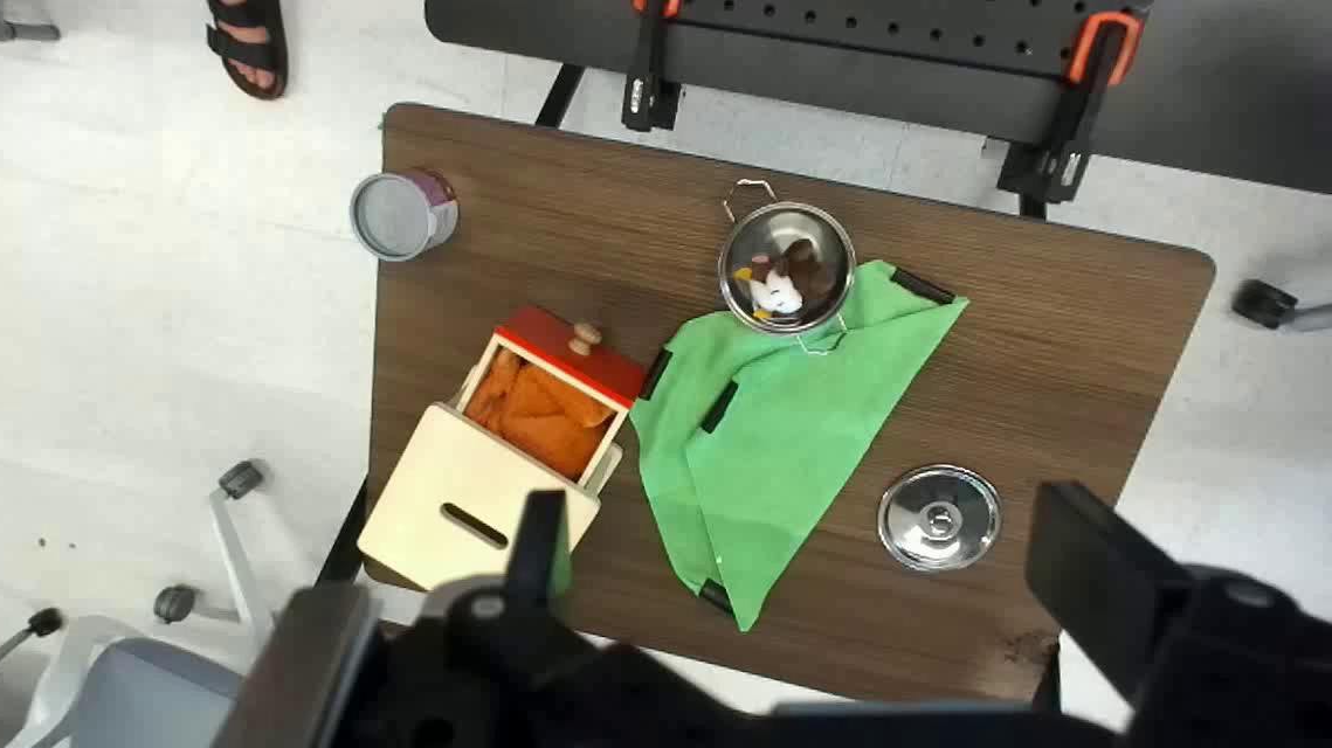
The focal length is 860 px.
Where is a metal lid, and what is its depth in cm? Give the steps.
Position in the image: (939, 517)
Edges: (876, 518), (1001, 518)
Apparent span = 1001 - 876 = 125 px
True span: about 9.8 cm
Distance = focal length * true span / apparent span = 860 * 9.8 / 125 = 67.4 cm
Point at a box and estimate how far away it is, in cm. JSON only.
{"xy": [442, 485], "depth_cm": 66.6}
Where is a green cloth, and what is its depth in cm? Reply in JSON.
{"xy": [775, 434], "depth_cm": 70.2}
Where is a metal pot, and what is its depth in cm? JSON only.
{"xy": [787, 268], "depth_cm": 62.2}
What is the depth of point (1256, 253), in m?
1.282
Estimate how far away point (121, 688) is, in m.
1.241
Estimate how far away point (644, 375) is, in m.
0.704
